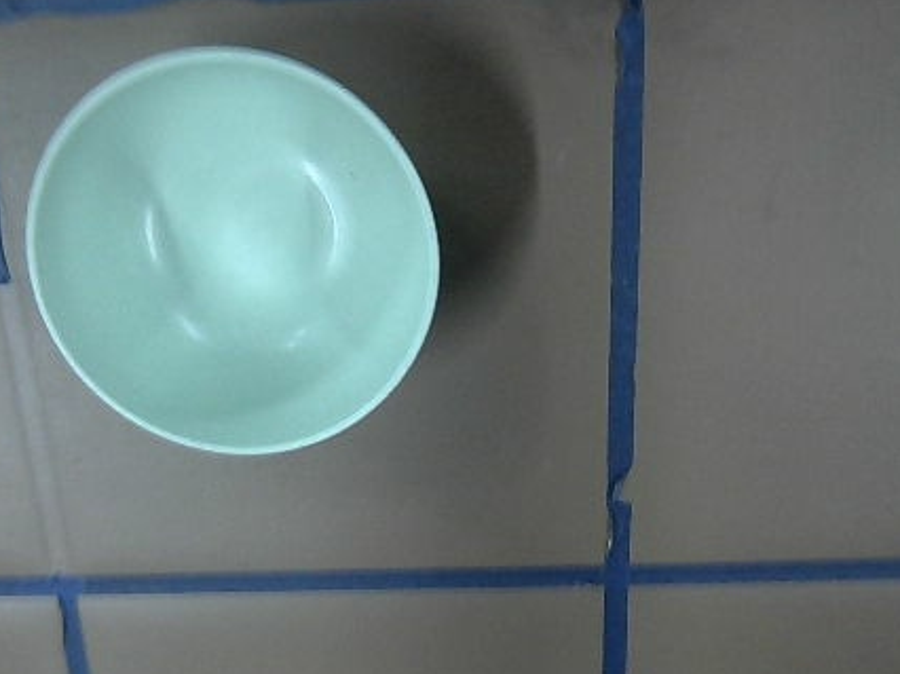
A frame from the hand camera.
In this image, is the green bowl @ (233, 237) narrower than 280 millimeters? Yes
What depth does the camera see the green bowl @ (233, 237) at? Approx. 367 millimeters
